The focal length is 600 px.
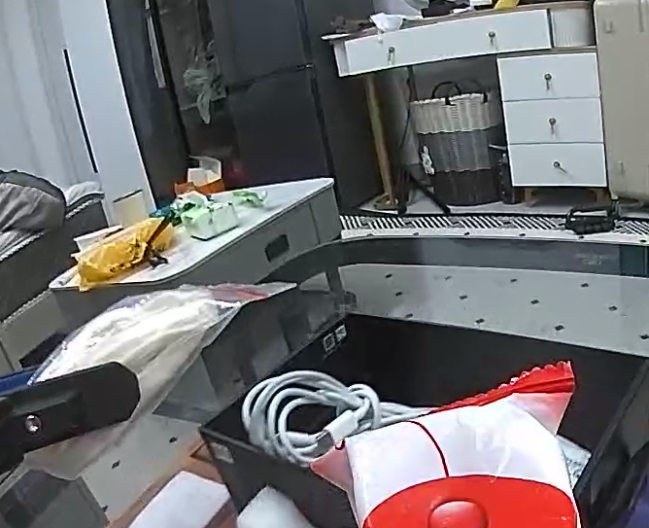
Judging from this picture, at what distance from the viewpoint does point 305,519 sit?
236mm

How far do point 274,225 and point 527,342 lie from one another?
110.5cm

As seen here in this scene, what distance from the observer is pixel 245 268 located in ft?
4.172

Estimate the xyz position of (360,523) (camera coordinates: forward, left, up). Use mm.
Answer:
(108, -6, -50)

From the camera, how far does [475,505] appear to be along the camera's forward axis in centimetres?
10.3

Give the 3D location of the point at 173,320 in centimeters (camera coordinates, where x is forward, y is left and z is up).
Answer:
(19.9, 5.2, -1.7)

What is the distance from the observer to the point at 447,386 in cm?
30.9

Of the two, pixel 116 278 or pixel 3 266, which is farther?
pixel 3 266

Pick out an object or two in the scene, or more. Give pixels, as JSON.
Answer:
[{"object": "black bin", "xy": [621, 406]}]

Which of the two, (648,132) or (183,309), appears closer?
(183,309)

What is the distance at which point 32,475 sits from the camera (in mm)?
448

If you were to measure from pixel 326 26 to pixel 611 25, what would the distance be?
1.127m

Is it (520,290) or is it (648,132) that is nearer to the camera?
(520,290)

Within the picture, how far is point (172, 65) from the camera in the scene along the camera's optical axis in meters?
2.864

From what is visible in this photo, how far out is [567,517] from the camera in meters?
0.096

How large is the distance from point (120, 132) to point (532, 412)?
3.399 m

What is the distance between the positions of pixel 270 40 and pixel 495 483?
8.109 feet

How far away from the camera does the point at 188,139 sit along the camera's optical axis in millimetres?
2978
